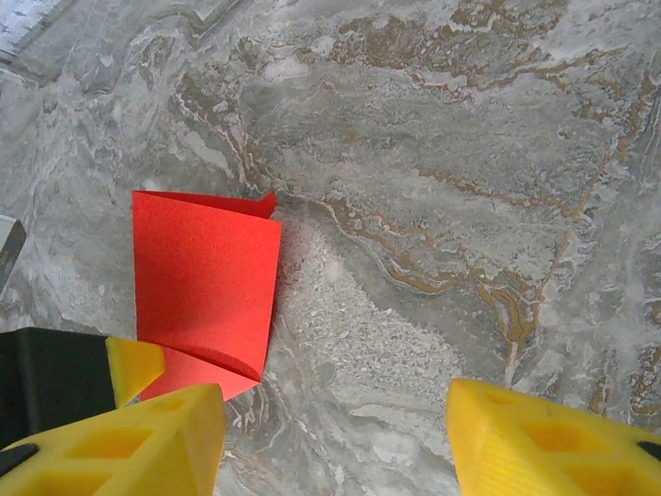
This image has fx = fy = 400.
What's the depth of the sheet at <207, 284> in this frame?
approx. 22.7 centimetres
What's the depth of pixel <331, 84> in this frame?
approx. 23.5 centimetres
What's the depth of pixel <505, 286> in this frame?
approx. 17.0 centimetres
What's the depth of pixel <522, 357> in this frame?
approx. 16.4 centimetres
